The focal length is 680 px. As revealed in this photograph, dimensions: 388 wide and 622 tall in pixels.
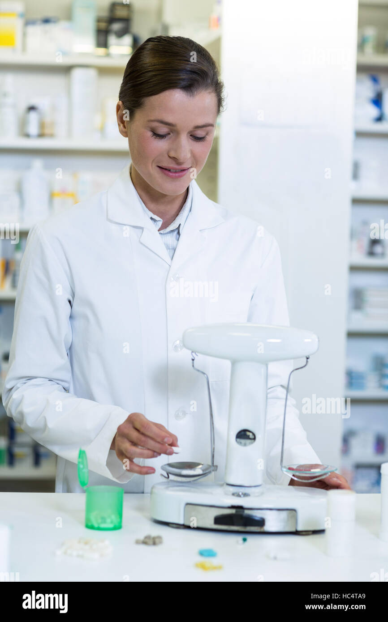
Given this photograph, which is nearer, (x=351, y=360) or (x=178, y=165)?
(x=178, y=165)

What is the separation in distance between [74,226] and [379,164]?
2.57 metres

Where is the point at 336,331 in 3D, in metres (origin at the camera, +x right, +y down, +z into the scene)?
(0.55, 0.08, 2.63)

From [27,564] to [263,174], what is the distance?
6.41ft

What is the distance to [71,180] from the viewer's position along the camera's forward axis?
326 centimetres

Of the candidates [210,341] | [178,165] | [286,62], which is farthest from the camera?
[286,62]

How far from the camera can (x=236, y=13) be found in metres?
2.57

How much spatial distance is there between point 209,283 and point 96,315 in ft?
0.83

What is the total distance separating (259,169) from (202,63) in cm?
129

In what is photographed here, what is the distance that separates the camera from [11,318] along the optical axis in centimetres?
349

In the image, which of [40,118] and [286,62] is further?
[40,118]

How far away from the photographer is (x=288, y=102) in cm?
258

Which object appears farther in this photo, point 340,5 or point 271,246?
point 340,5

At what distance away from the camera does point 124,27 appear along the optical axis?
10.8 feet

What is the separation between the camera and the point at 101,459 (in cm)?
116

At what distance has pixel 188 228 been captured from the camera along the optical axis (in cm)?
147

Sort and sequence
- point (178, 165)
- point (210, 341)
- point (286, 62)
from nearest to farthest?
1. point (210, 341)
2. point (178, 165)
3. point (286, 62)

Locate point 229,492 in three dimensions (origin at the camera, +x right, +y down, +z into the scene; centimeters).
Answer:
(6, 28, 105)

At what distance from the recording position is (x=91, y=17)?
325 centimetres

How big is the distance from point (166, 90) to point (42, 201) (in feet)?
6.89

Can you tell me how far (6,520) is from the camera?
108 cm

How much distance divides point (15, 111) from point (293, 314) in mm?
1723

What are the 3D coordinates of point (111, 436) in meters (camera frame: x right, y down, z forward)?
(-0.14, 0.21, 1.14)
